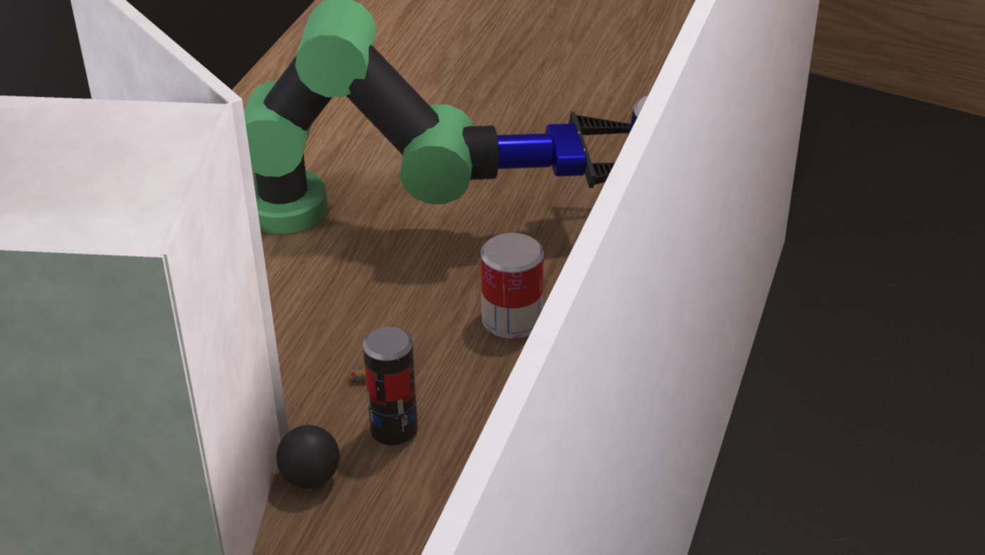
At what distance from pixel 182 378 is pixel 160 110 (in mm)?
256

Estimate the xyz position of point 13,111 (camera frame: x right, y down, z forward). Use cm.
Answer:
(-43.5, -15.0, 130.6)

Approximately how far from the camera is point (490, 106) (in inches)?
84.11

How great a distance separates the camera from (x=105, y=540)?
4.452 feet

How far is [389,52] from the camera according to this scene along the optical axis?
7.431ft

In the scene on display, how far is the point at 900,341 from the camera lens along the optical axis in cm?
287.2

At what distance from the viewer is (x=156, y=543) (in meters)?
1.353

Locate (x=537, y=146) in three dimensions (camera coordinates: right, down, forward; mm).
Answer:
(55, -162, 1789)

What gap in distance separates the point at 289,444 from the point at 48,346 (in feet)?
1.183

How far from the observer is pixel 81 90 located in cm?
366.0

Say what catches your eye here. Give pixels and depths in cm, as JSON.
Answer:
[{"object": "ball", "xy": [307, 456], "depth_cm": 149.9}]

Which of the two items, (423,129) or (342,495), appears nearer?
(342,495)

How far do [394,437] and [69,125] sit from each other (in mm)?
504

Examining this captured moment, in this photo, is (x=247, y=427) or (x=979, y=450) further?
(x=979, y=450)

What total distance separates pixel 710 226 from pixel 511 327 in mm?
341

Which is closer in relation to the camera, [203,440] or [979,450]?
[203,440]

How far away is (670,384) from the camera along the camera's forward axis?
5.944 feet

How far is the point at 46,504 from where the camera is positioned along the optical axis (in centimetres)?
133.2
